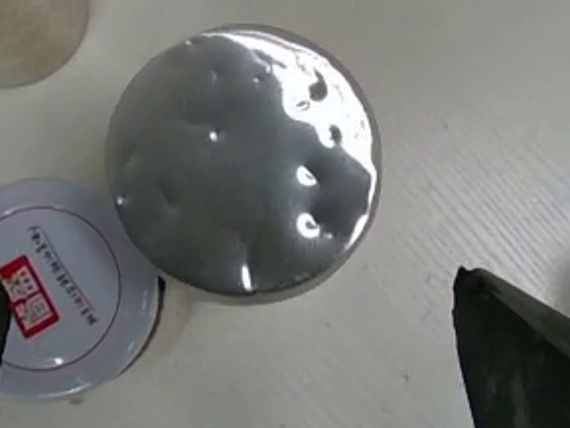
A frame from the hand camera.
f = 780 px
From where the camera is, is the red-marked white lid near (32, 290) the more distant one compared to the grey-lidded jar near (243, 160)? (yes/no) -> yes
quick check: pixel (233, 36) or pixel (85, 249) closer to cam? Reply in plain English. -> That's pixel (233, 36).
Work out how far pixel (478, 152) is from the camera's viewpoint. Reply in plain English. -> Looks like 30.7 cm.
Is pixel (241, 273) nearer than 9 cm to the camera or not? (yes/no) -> no
